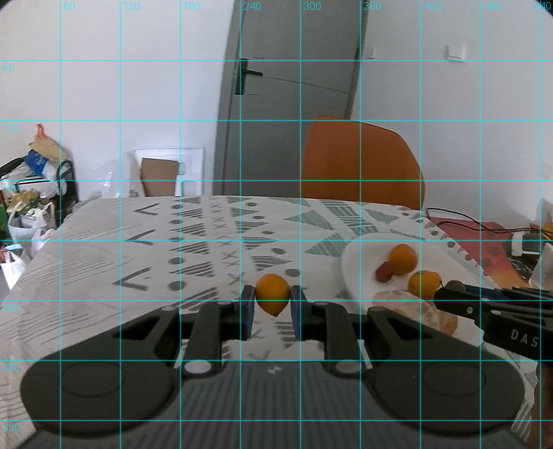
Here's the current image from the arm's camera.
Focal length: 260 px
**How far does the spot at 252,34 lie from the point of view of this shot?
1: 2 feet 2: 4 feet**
2: 4 feet

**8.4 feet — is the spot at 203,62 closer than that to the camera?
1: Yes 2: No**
1: Yes

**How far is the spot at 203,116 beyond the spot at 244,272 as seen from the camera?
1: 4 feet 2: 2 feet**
1: 4 feet

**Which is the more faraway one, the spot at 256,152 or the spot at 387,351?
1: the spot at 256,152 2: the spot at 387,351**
1: the spot at 256,152

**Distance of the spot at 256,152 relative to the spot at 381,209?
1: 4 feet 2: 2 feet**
1: 4 feet

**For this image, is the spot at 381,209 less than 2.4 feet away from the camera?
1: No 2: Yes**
2: Yes

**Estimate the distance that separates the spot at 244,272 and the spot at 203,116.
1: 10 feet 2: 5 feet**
2: 5 feet

